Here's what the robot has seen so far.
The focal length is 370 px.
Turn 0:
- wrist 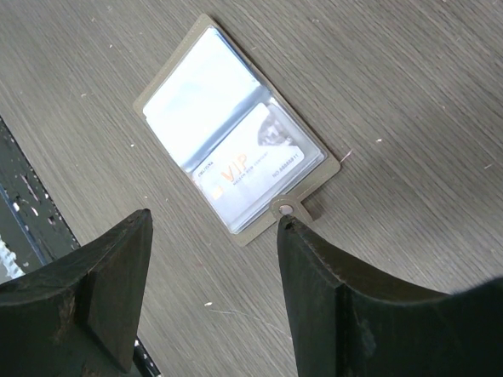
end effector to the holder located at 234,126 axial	12.8 centimeters
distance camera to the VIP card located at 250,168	27.7 centimeters
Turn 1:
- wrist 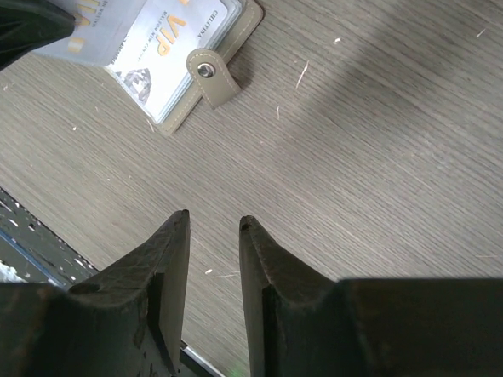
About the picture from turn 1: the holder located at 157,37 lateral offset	Left: 3.4 centimeters
